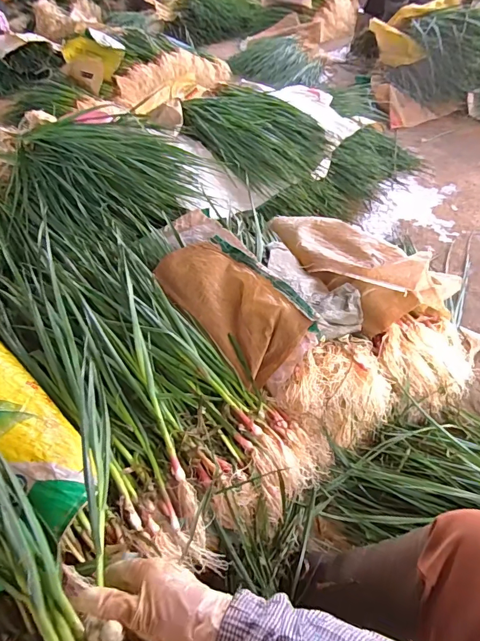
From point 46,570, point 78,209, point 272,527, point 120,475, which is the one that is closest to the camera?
point 46,570

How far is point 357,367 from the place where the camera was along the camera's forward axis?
0.753m

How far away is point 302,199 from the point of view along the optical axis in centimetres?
149.6

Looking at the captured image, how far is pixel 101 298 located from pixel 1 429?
1.000 ft

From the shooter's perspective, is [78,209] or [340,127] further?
[340,127]

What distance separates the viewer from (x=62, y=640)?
373mm

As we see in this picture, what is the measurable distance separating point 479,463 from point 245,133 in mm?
1240

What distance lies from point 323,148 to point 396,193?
1.296 feet

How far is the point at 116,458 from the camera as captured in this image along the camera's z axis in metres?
0.634

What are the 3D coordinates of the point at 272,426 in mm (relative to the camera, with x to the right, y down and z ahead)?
(57, 188, 725)

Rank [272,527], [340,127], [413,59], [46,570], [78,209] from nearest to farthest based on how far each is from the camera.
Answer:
[46,570], [272,527], [78,209], [340,127], [413,59]

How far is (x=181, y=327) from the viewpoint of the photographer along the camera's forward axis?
80.3cm

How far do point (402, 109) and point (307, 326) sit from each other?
1994mm

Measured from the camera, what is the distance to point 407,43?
2262 millimetres

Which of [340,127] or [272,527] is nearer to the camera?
[272,527]

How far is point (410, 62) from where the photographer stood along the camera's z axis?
2279 millimetres

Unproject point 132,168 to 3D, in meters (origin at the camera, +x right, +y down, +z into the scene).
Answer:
(-0.321, -0.452, 1.217)

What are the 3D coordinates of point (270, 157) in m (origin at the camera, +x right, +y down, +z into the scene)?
(0.106, -0.563, 1.418)

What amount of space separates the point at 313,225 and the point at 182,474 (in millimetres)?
727

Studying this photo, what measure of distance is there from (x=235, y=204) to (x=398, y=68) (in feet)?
5.380

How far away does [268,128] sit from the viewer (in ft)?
4.870

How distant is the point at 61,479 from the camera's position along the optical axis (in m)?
0.548
